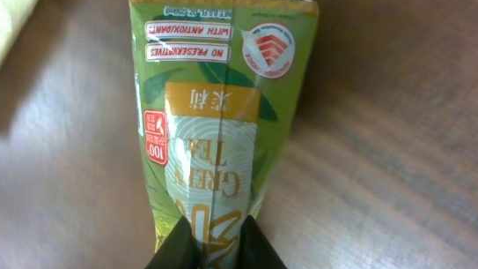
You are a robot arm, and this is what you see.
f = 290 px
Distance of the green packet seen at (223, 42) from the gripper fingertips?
60 mm
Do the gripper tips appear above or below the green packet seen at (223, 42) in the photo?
below
